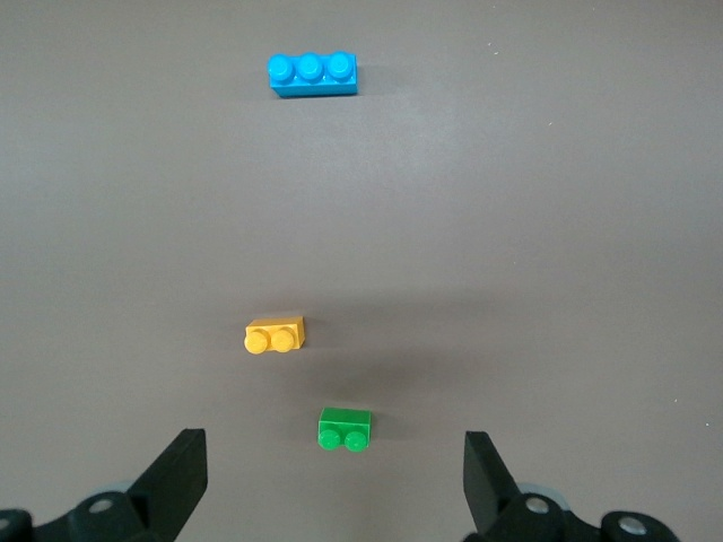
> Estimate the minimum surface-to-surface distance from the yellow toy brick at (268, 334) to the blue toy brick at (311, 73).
about 25.9 cm
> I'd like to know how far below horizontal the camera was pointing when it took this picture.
about 80 deg
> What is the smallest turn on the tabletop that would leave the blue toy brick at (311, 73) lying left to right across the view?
about 0 deg
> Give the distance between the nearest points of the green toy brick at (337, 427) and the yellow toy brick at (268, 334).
about 9.3 cm
